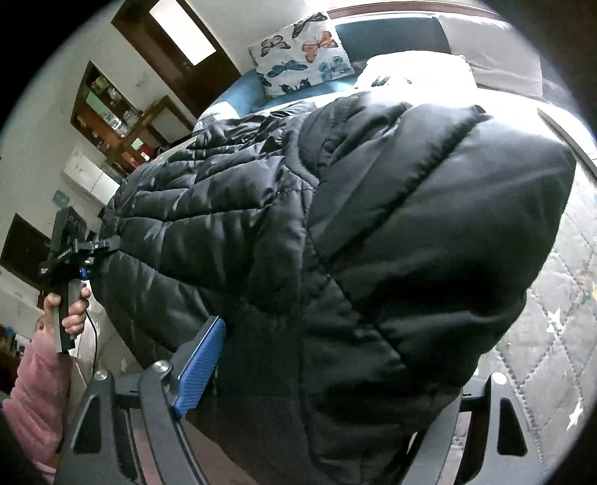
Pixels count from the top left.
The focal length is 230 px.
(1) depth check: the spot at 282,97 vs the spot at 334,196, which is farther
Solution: the spot at 282,97
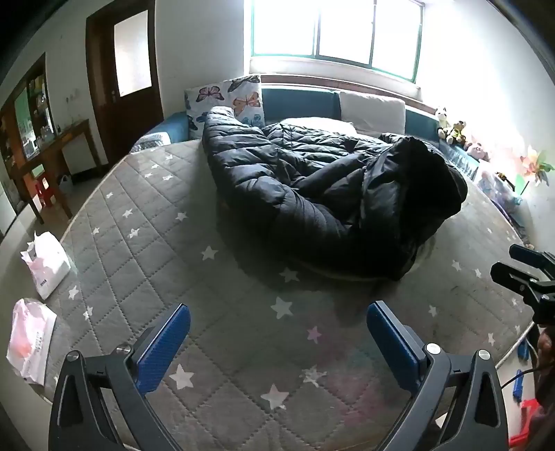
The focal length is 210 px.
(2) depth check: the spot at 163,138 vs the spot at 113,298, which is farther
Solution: the spot at 163,138
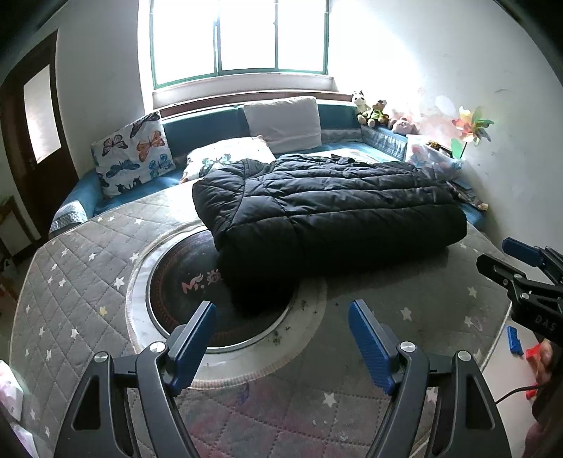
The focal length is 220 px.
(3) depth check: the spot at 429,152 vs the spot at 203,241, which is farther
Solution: the spot at 429,152
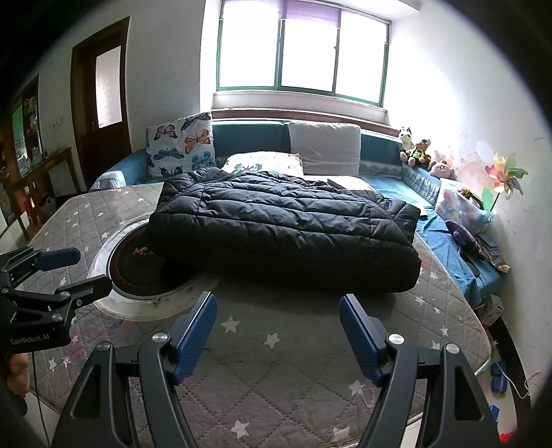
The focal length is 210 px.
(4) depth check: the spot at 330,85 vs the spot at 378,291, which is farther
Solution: the spot at 330,85
